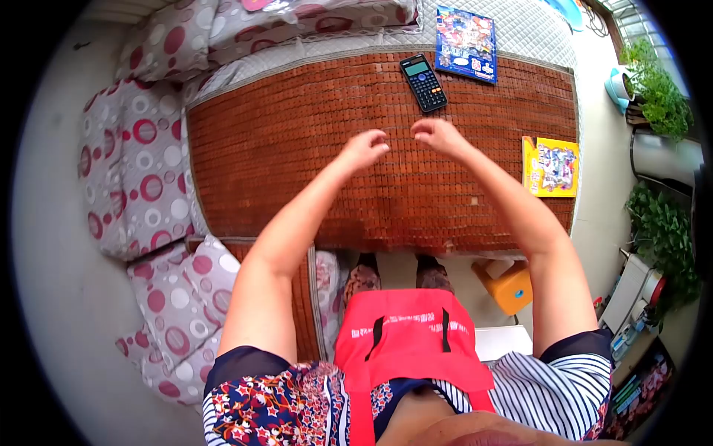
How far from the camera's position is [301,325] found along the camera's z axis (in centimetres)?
92.2

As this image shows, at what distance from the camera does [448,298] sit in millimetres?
664

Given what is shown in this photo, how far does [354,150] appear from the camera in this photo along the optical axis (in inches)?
16.20

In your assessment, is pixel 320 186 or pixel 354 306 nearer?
pixel 320 186

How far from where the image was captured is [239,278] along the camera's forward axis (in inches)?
10.24

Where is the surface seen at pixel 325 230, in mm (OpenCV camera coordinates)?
(-125, 26, 764)

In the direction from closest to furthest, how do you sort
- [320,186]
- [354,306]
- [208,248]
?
[320,186]
[354,306]
[208,248]

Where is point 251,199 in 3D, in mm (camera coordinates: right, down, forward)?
(-398, -81, 752)

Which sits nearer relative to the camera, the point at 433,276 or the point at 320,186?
the point at 320,186

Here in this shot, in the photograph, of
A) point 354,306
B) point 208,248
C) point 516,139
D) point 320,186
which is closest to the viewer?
point 320,186

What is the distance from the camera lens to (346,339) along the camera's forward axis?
2.012 feet

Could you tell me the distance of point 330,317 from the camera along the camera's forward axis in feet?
3.029

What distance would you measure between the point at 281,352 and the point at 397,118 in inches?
23.51

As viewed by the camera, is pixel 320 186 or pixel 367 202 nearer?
pixel 320 186

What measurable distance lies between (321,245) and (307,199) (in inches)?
19.87

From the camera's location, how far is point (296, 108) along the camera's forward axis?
615 mm

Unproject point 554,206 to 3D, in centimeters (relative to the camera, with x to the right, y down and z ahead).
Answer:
(66.3, -5.5, 58.3)

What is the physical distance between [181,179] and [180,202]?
124 mm

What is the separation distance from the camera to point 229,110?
2.121ft

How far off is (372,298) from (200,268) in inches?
27.57

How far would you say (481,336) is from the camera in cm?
130.5

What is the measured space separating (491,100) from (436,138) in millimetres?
337

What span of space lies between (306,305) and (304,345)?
25.9 centimetres
